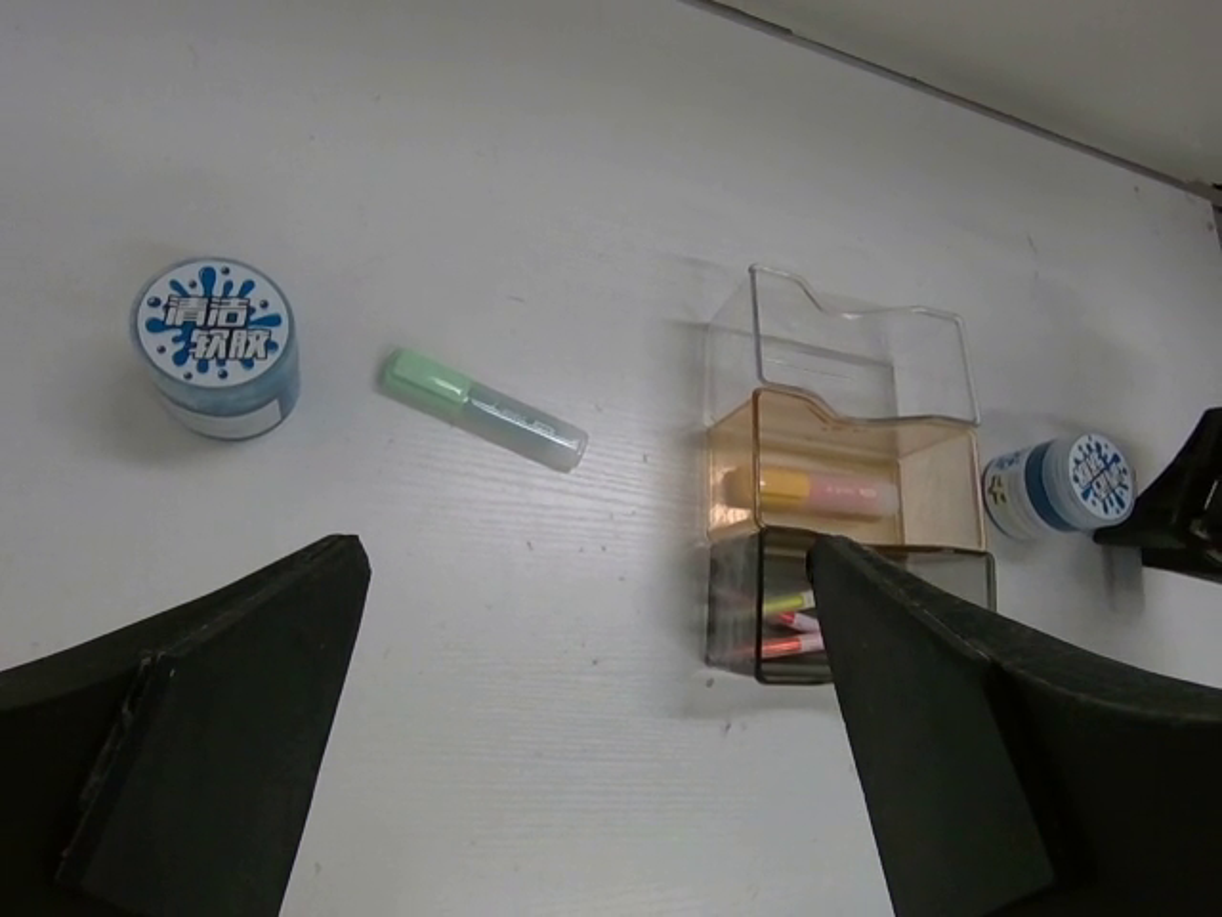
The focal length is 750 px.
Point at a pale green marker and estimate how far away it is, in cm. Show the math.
Pixel: (417, 381)
Edges: (387, 366), (581, 456)
Span in the image = √((581 − 387)² + (456 − 366)²) = 214 px
Real span ≈ 11.6 cm
Distance from the camera = focal length × real span ÷ span in the image = 750 × 11.6 ÷ 214 = 40.7 cm
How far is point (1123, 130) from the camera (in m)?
0.692
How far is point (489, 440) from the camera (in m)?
0.416
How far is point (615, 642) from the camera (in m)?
0.415
